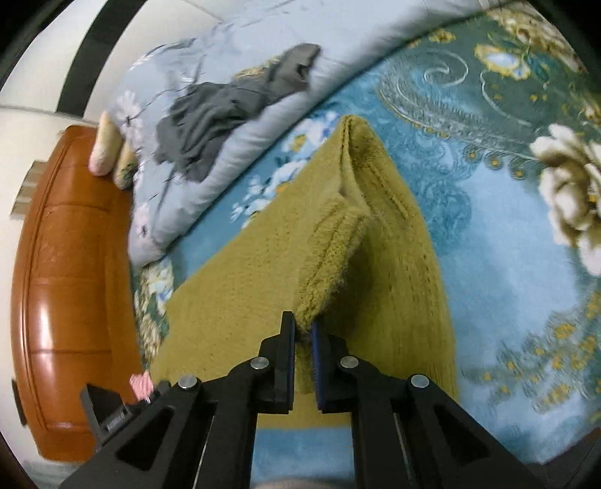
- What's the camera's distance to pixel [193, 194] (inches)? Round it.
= 15
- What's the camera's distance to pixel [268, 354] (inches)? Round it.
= 3
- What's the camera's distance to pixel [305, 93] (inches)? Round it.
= 10
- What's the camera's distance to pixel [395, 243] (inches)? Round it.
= 7
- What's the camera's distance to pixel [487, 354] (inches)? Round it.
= 6
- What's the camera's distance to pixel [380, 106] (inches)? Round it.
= 9
